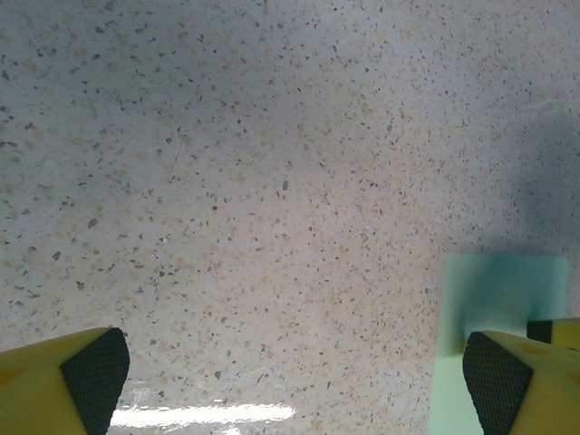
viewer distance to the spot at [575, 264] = 36.0 centimetres
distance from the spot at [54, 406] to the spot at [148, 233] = 10.1 centimetres
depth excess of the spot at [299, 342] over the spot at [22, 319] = 6.3 centimetres
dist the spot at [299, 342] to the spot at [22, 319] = 13.3 centimetres
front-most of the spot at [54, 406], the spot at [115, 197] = the spot at [54, 406]
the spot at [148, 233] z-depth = 16.2 centimetres
